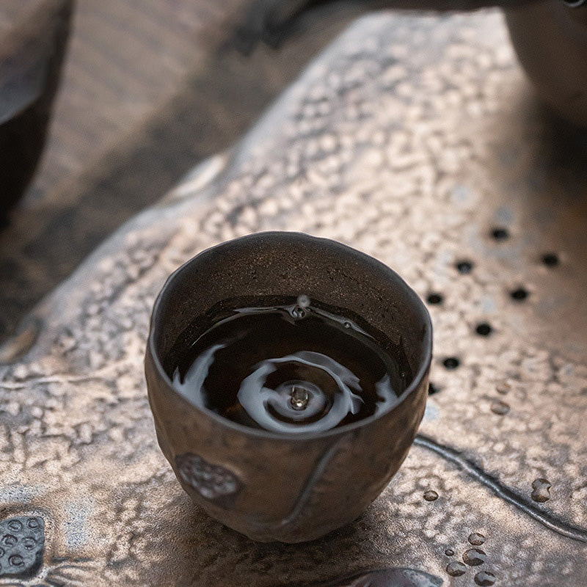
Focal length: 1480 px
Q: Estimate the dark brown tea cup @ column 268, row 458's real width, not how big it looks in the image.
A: Around 2.8 inches.
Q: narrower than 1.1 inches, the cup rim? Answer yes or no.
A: No.
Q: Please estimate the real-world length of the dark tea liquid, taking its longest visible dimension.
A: Around 2.4 inches.
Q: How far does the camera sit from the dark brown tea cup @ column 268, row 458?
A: Around 12.8 inches.
